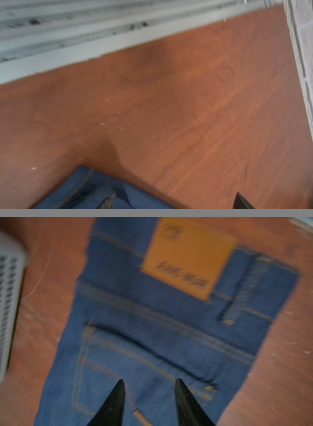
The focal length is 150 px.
To center the hem at pixel x=160, y=207 on the gripper's axis, what sideways and vertical motion is required?
=> Adjust 17 mm left and 100 mm down.
how far forward along the gripper's pointing direction is the hem at pixel x=160, y=207 relative to the finger tips
=> Approx. 64 mm.
